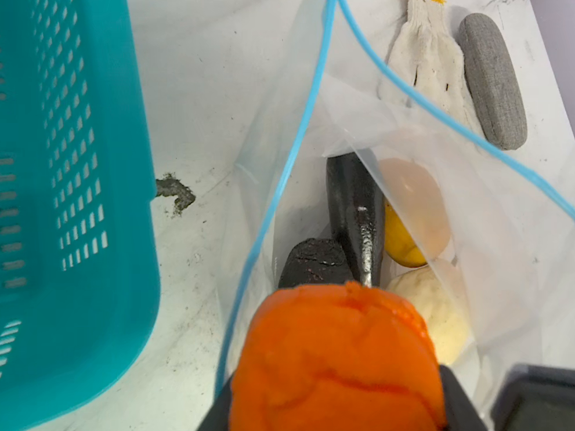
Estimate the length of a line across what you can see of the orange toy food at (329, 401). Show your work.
Real span ≈ 3.8 cm
Edges: (232, 401), (443, 401)
Span in pixels = 443 - 232 = 211 px
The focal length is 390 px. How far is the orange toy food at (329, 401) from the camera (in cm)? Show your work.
Distance = focal length · real span / span in pixels = 390 · 3.8 / 211 = 7.0 cm
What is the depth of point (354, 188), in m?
0.29
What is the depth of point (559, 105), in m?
0.60
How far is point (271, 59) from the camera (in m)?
0.33
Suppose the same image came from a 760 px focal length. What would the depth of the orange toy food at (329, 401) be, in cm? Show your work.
Distance = focal length · real span / span in pixels = 760 · 3.8 / 211 = 13.7 cm
